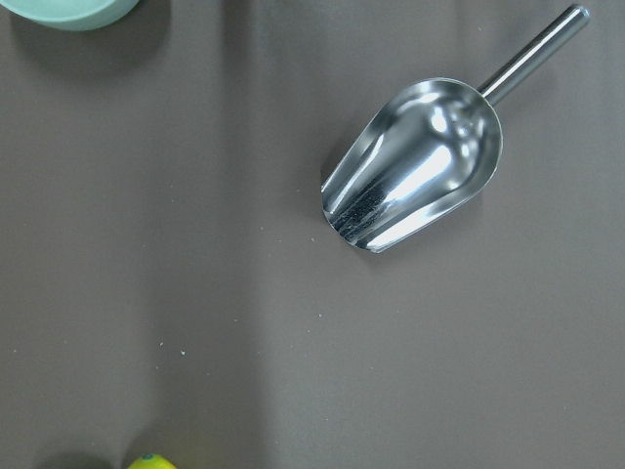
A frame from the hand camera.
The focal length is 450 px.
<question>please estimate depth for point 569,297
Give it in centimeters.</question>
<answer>37.8 centimeters from the camera.</answer>
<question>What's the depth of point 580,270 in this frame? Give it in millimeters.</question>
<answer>378 millimeters or so.</answer>
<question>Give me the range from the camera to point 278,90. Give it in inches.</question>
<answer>Estimated at 14.9 inches.</answer>
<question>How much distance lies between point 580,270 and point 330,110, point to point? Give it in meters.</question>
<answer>Around 0.249 meters.</answer>
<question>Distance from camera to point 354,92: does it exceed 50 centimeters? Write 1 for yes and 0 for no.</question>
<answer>0</answer>
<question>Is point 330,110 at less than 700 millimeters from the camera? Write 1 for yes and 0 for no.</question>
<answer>1</answer>
